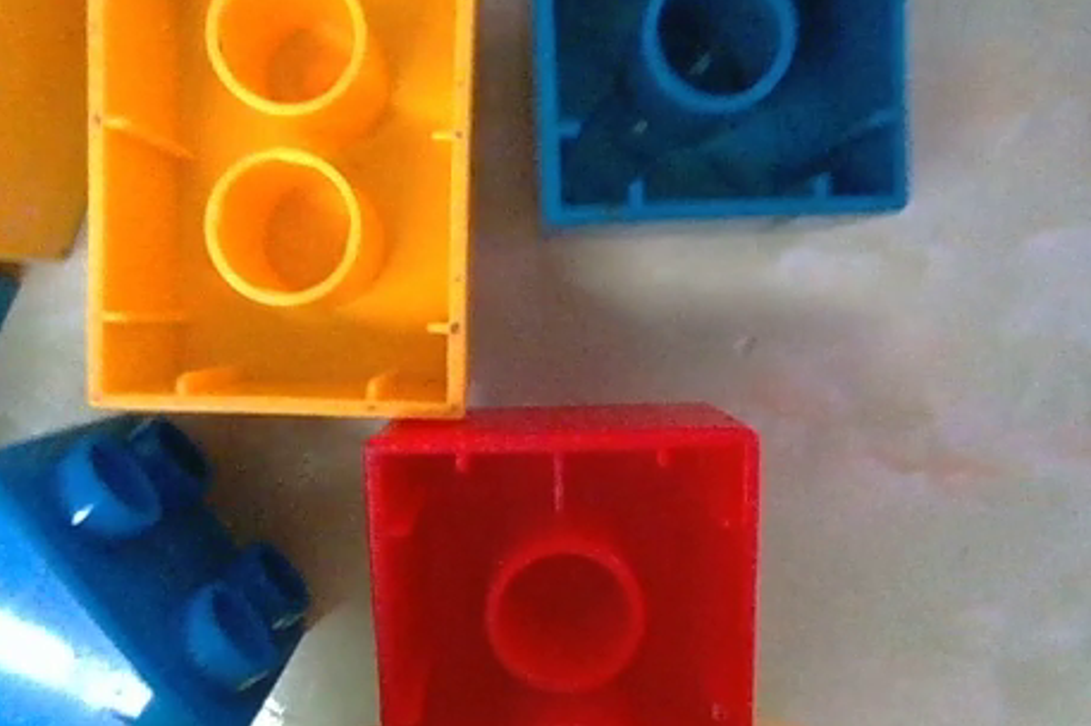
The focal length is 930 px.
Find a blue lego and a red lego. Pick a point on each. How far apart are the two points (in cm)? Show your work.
Blue lego: at (719, 58), depth ≈ 9.1 cm
Red lego: at (566, 550), depth ≈ 6.9 cm
Difference across the image ≈ 4.8 cm
Depth difference = 9.1 − 6.9 = 2.2 cm
Straight-line distance = √(difference across the image² + depth difference²) = √(4.8² + 2.2²) = 5.3 cm
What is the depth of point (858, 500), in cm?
10.7
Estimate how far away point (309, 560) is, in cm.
10.4
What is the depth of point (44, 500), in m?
0.077
